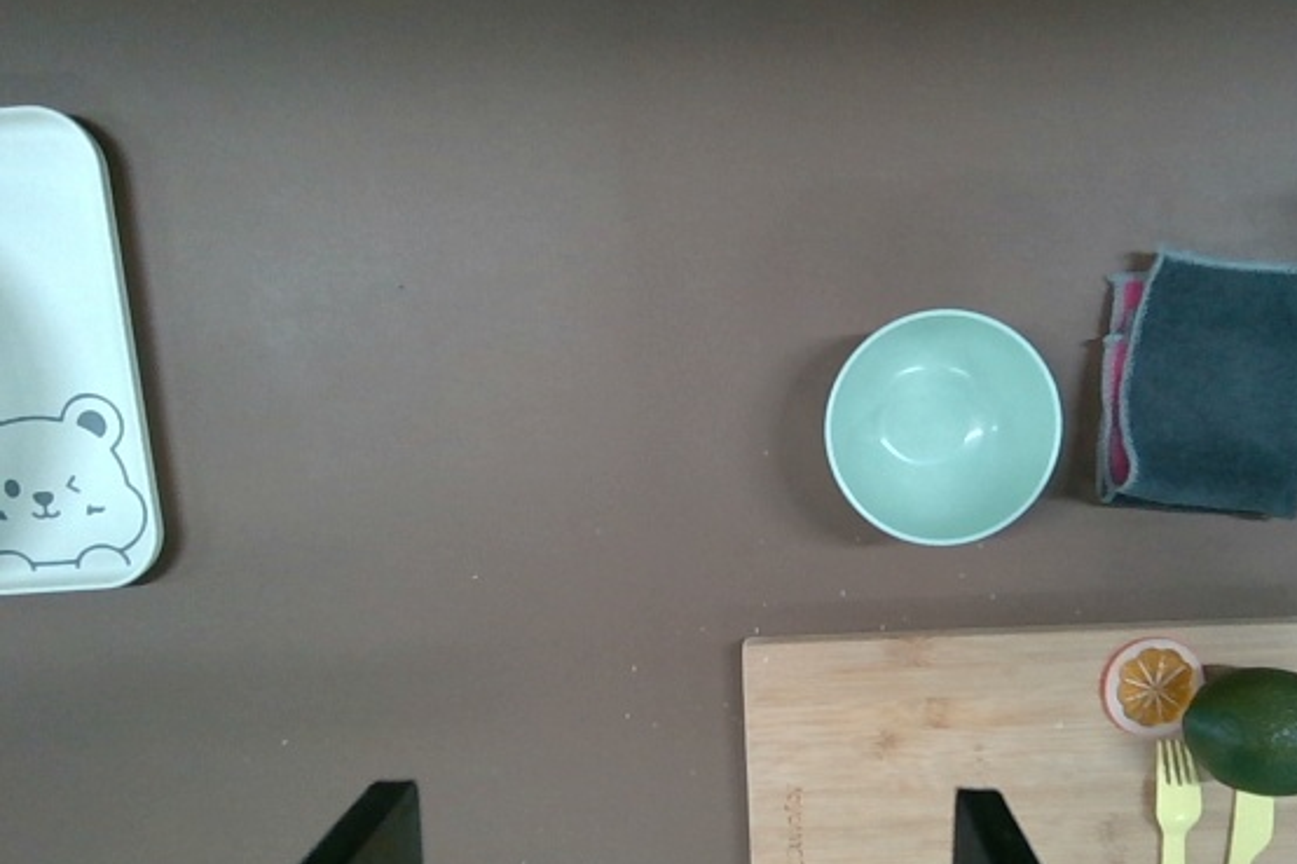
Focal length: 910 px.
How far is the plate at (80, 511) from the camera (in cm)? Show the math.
Real size ≈ 25.9 cm
Opposite edges: (80, 127), (80, 588)
Apparent size = 588 − 127 = 461 px
Distance = focal length × real size ÷ apparent size = 910 × 25.9 ÷ 461 = 51.1 cm
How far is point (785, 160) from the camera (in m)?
0.49
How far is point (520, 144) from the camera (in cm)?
49.4
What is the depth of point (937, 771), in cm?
52.4
